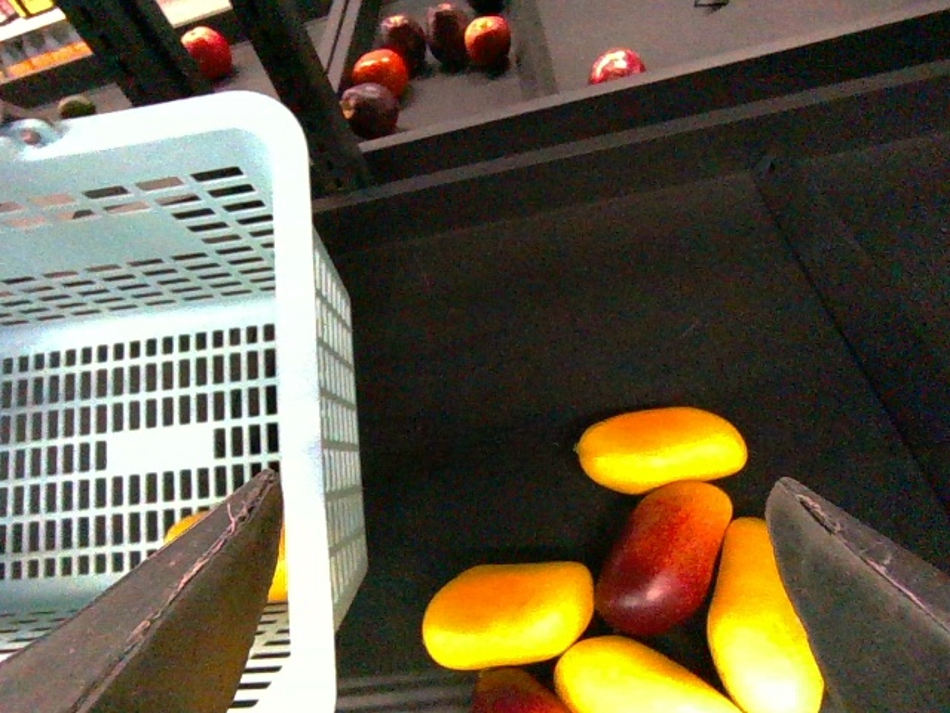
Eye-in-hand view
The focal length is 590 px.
Prompt: The yellow-orange mango at (639, 452) - right of the hand or not? Yes or no?
Response: Yes

Prompt: What lateral correction lines the TCP up with the basket at (175, 337), in m?
Response: 0.25 meters left

Prompt: how far is the basket at (175, 337) in front of gripper along the direction its pointing
(in m)
Response: 0.34 meters

Prompt: In the direction the fingers point, how far is the yellow-orange mango at (639, 452) ahead of the jaws, in m?
Response: 0.26 meters

